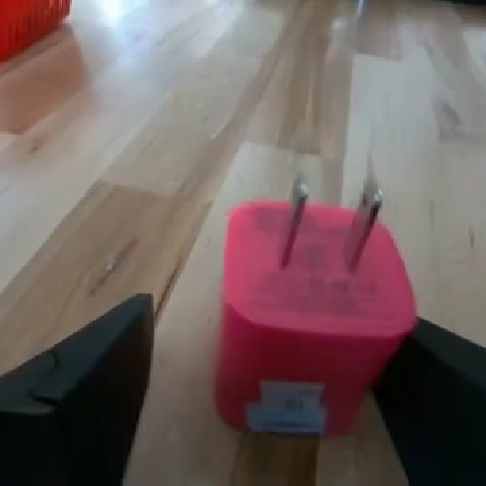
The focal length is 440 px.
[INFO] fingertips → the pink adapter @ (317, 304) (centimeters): 4
